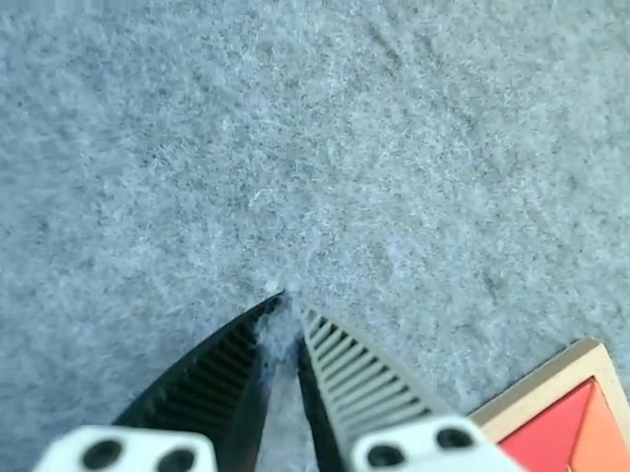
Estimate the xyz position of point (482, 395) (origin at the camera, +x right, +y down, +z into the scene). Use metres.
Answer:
(0.065, 0.062, 0.173)

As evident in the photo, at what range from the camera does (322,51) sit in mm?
151

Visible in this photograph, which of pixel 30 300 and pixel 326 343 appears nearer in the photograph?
pixel 326 343

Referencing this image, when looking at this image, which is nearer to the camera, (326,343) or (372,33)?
(326,343)

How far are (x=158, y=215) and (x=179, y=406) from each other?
0.240ft

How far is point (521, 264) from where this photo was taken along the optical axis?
0.568ft

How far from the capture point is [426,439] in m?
0.073

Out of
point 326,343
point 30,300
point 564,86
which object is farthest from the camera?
point 564,86

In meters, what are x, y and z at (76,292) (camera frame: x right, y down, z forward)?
(-0.073, 0.017, 0.137)

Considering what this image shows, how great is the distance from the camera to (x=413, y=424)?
77 mm

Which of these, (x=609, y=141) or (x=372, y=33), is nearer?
(x=372, y=33)

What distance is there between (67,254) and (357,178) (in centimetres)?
9.6

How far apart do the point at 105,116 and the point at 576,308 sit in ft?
0.613

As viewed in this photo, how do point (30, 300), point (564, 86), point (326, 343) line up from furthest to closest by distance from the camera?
point (564, 86) > point (30, 300) > point (326, 343)

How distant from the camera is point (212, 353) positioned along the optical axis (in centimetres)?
10.1

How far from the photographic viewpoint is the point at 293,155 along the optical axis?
0.150 m

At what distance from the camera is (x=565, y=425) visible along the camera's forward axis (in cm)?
17.0

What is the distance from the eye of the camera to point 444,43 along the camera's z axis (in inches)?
6.28

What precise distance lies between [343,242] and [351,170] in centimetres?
2.5

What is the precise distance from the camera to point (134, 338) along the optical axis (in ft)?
0.466

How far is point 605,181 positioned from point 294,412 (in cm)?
15.1

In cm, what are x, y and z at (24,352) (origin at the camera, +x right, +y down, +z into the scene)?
(-8.7, 3.5, 13.4)

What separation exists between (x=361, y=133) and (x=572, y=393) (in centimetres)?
12.7
